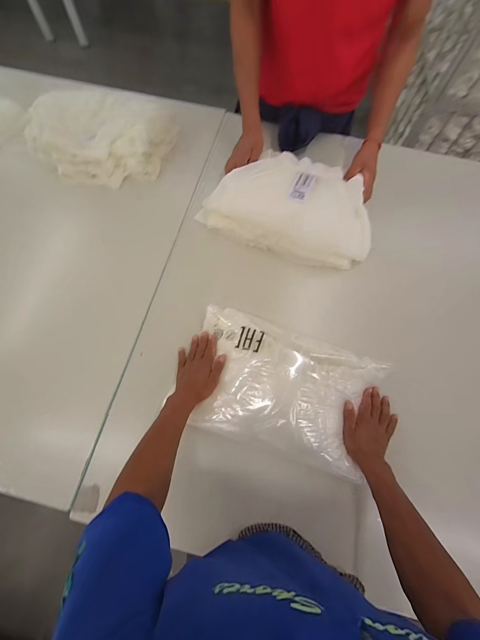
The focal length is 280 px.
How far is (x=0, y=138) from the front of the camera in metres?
0.92

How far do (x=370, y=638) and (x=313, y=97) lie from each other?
0.98 metres

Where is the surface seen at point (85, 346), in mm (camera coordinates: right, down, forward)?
(-882, 153, 1628)

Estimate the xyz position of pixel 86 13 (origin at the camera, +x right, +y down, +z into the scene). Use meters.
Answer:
(-0.968, -1.932, 1.796)

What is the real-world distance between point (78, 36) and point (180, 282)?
225.7 cm

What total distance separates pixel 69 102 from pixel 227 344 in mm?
826

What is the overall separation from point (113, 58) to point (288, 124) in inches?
79.66

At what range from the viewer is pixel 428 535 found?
0.42 metres

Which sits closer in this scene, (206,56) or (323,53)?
(323,53)

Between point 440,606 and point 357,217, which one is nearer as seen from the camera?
point 440,606

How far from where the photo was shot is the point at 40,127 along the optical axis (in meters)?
0.74

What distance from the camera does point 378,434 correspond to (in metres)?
0.58

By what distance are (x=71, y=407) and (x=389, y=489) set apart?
1592mm

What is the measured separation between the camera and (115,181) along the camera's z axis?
805 millimetres

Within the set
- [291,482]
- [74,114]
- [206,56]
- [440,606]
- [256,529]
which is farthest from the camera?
[206,56]

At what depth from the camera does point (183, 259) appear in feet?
2.47

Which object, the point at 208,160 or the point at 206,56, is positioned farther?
the point at 206,56

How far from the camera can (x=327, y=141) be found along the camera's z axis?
888 mm

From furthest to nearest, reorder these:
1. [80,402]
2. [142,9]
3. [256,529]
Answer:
[142,9], [80,402], [256,529]

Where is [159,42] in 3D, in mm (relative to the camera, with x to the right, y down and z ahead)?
(-588, -2025, 2078)

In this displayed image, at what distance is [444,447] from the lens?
0.86 m

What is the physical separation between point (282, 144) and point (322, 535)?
96.5 centimetres

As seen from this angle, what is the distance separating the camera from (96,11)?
5.988 feet
